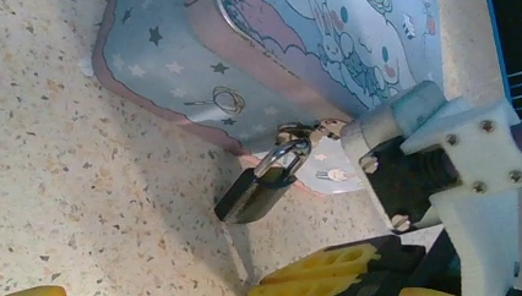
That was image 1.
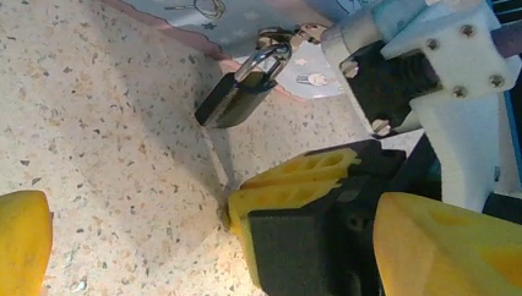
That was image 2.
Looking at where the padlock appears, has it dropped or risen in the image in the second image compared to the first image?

risen

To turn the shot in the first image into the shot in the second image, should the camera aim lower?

yes

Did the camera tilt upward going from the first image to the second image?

no

